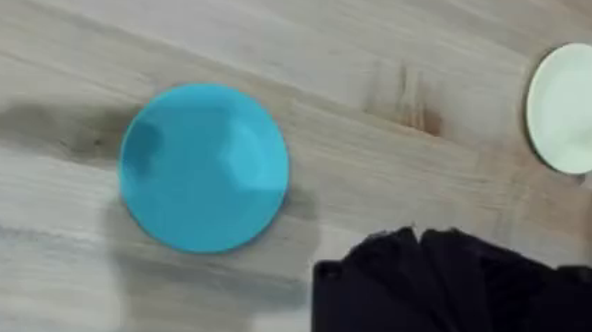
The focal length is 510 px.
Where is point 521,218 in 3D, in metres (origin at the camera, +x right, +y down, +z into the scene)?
(0.201, 0.047, 0.449)

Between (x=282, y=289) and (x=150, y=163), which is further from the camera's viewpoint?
(x=282, y=289)

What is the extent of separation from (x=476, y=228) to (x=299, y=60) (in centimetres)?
20.8

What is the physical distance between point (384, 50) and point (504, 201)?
0.171m

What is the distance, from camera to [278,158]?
36.4 cm

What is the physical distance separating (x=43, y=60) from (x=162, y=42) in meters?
0.073

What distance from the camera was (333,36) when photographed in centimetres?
38.7

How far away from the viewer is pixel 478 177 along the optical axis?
1.417ft

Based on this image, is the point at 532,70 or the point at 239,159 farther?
the point at 532,70

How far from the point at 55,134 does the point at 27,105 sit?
0.076 feet

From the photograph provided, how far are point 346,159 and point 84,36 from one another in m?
0.199

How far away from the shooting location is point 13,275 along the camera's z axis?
313 millimetres

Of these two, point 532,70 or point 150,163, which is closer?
point 150,163

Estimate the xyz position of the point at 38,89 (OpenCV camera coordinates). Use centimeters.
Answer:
(-15.9, -4.7, 32.1)

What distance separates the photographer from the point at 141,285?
13.35 inches

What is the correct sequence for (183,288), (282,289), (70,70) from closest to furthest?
(70,70), (183,288), (282,289)

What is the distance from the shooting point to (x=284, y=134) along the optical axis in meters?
0.374

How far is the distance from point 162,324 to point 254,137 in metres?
0.144

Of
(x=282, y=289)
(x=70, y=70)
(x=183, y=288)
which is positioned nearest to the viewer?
(x=70, y=70)

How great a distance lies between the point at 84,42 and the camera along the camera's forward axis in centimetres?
33.0

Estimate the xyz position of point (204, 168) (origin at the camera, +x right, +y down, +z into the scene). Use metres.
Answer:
(-0.062, 0.002, 0.349)

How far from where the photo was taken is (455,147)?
1.391 feet

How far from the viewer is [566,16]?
46.0 centimetres
